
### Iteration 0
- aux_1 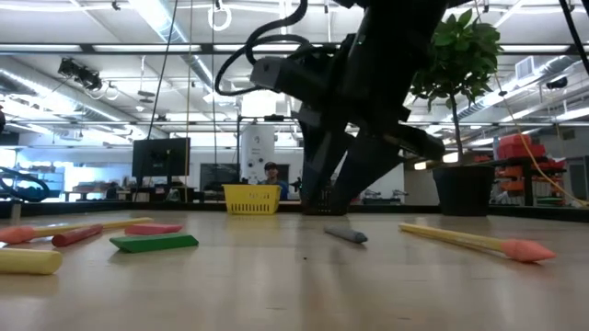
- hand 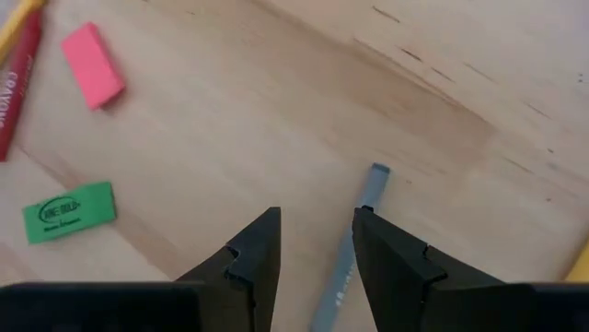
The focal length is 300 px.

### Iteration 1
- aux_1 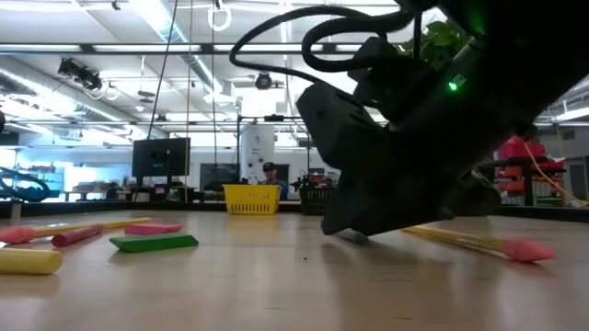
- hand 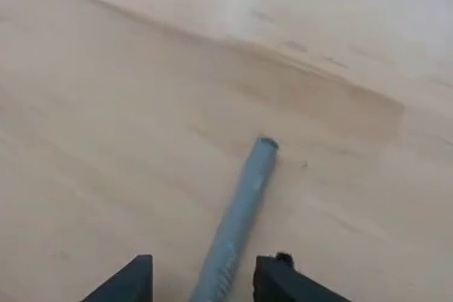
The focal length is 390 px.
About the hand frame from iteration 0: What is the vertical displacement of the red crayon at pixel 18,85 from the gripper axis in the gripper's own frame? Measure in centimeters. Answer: 4.1 up
